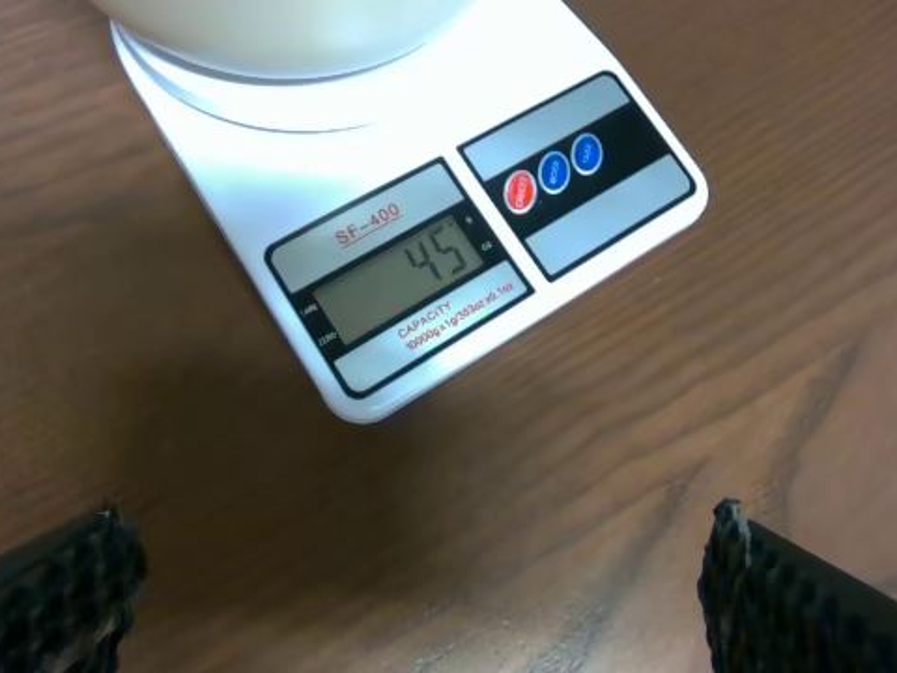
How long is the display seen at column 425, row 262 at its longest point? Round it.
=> ~2 in
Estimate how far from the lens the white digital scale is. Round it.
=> ~8 in
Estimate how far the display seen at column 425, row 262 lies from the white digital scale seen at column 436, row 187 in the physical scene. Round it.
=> ~1 in
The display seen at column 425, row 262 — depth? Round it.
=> ~8 in
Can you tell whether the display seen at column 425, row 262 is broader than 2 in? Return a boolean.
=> false
